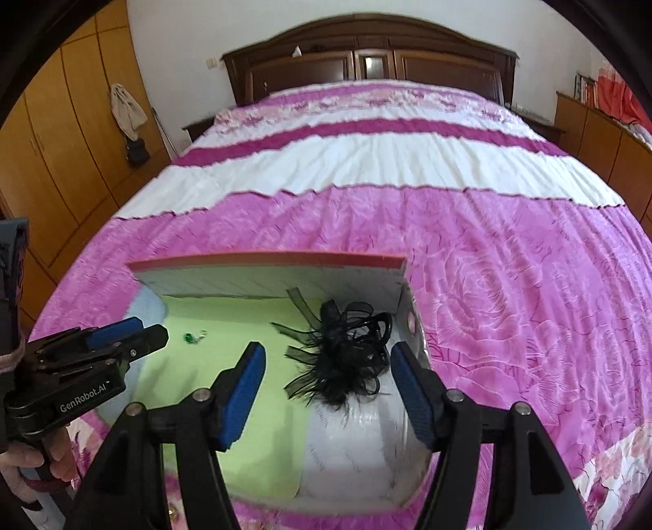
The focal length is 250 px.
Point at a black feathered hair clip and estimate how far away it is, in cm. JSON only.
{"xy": [347, 359], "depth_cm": 16.1}
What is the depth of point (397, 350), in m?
0.110
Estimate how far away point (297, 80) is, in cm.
120.9
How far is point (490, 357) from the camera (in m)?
0.169
